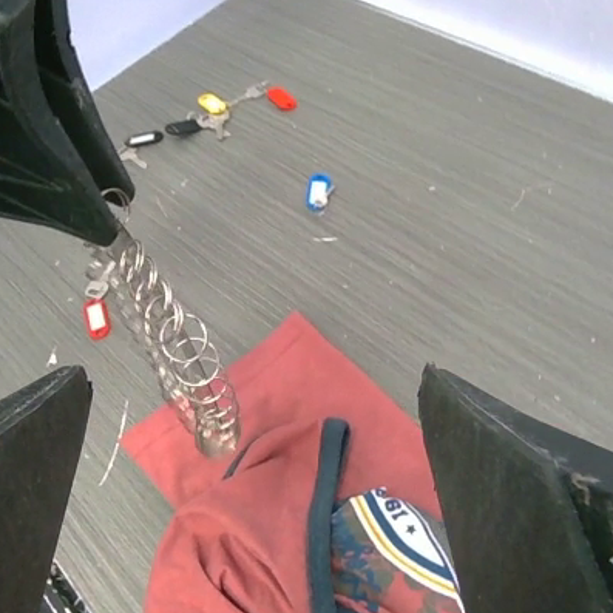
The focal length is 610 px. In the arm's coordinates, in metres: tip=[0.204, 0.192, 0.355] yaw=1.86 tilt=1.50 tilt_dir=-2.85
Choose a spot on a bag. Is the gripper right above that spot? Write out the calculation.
Bag: at (269, 562)
Spot straight below the gripper: (331, 594)
Offset right in the image ~ -0.036 m
Offset up in the image ~ 0.018 m
Image right, in the arm's axes = (cos(yaw), sin(yaw)) = (cos(1.86), sin(1.86)) = (-0.285, 0.958)
Image up, in the arm's axes = (-sin(yaw), cos(yaw)) = (-0.958, -0.285)
Move = offset right * image right + offset up * image up = -0.036 * (-0.285, 0.958) + 0.018 * (-0.958, -0.285) = (-0.007, -0.040) m
Target = tip + move = (0.204, 0.192) + (-0.007, -0.040) = (0.197, 0.152) m
Length of the move = sqrt((-0.007)**2 + (-0.040)**2) = 0.041 m
Lined up (within 0.02 m)? 0.041 >= 0.02, so no
